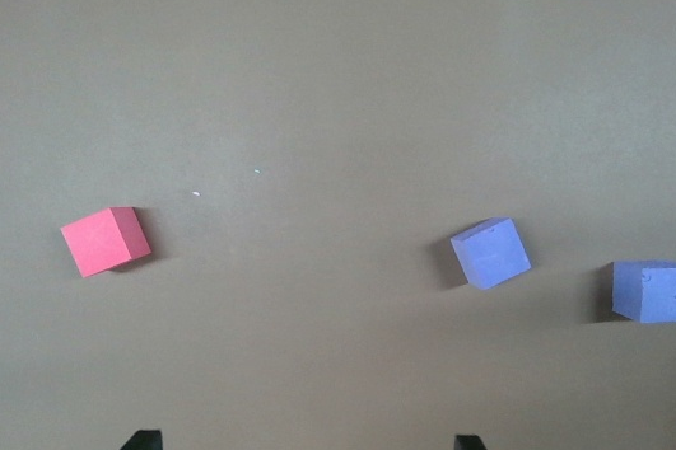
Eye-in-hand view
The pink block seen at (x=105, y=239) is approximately 7.6 cm in width.
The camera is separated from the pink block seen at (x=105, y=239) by 53.1 cm.
